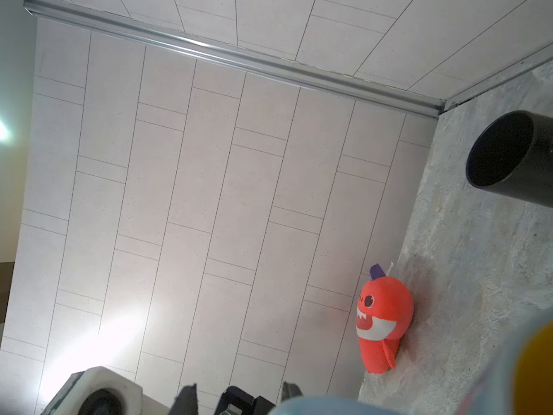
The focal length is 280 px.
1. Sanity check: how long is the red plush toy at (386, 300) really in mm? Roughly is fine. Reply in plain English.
It's 186 millimeters long.
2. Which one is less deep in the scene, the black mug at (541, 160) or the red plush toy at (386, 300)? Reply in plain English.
It looks like the black mug is nearer.
